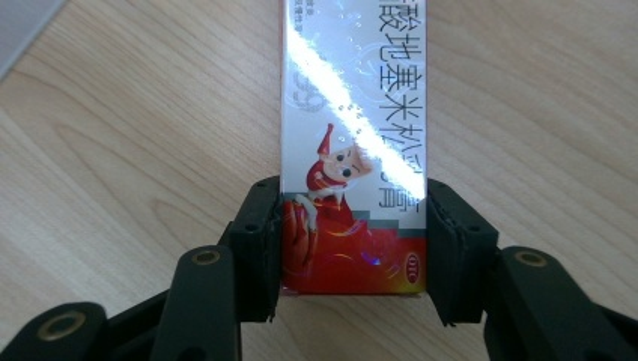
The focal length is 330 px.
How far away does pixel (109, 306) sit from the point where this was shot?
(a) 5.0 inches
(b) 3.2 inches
a
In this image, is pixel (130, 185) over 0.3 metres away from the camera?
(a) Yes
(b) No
b
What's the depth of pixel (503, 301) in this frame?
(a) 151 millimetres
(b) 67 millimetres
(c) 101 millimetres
b
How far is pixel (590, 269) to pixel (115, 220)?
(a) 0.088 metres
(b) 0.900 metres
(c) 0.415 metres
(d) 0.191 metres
d
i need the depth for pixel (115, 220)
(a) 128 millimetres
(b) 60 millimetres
a
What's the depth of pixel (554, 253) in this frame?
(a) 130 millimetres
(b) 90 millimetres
a
